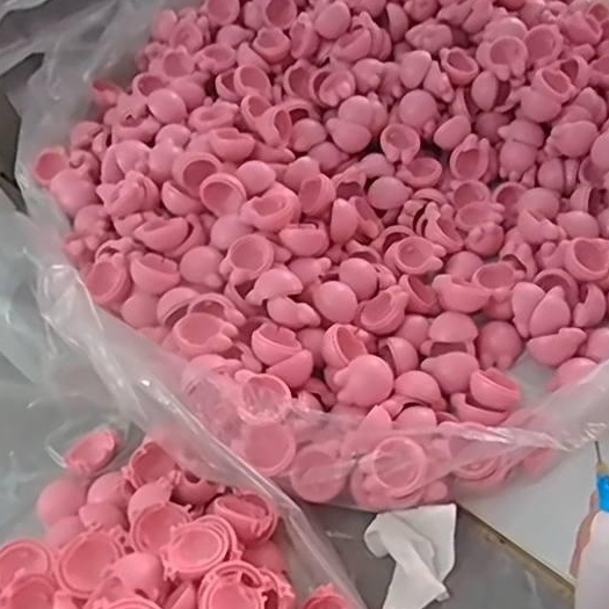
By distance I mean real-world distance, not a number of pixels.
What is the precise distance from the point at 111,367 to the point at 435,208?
238 mm

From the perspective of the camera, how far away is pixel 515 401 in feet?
1.15

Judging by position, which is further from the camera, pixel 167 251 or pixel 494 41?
pixel 494 41

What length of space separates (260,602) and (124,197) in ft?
0.88

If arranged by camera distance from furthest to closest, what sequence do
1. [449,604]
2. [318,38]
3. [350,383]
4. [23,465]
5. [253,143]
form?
[318,38], [253,143], [23,465], [350,383], [449,604]

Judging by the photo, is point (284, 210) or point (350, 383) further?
point (284, 210)

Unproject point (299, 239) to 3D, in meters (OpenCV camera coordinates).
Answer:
(-0.002, -0.041, 0.412)

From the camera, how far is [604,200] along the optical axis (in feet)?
1.44

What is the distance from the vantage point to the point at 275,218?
0.42 metres

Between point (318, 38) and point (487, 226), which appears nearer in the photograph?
point (487, 226)

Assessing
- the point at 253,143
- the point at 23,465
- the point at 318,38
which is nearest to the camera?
the point at 23,465

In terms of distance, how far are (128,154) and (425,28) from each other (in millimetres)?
242

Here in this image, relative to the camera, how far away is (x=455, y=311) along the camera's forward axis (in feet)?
1.28

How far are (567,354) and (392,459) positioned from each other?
0.424ft

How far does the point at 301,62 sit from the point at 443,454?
336 mm

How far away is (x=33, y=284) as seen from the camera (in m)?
0.38

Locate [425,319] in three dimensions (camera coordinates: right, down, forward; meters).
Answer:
(0.077, 0.010, 0.409)

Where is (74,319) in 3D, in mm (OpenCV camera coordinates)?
(-123, 8, 370)

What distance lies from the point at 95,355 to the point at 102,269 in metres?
0.07

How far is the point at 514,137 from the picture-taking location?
0.47m

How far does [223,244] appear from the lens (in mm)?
420

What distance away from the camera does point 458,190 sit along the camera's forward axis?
1.568 ft

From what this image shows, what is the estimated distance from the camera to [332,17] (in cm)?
50.8
